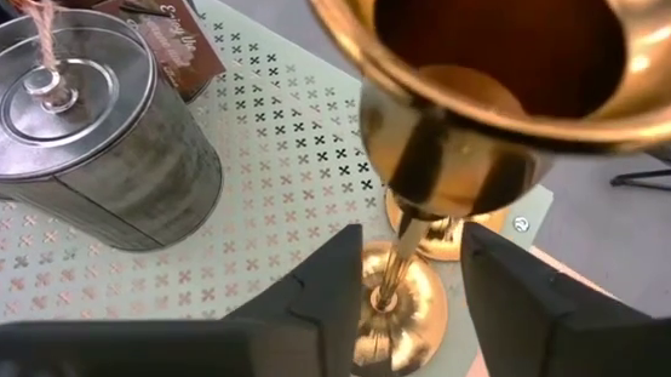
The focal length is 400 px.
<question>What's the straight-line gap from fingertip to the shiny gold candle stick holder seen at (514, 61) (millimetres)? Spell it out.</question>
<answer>Fifty-two millimetres.</answer>
